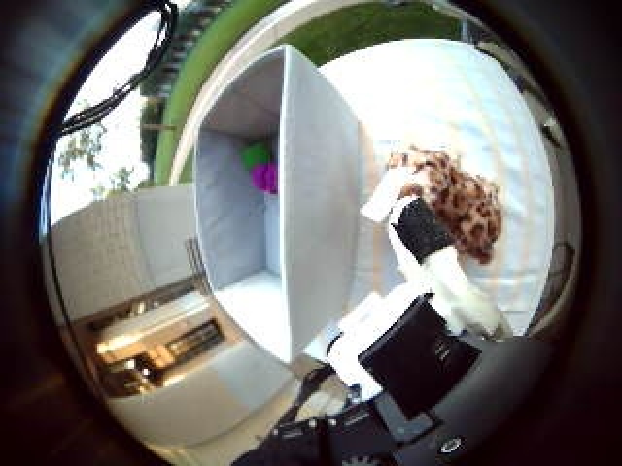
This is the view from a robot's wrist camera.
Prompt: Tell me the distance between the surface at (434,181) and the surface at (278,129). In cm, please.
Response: Approx. 26.5 cm

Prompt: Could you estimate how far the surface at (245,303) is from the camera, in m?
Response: Approx. 0.247 m

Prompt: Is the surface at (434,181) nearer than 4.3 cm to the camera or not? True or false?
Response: False

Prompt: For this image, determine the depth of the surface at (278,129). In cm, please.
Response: Approx. 24.1 cm

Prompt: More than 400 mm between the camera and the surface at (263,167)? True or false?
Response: False

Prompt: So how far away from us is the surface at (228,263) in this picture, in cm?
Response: Approx. 28.3 cm

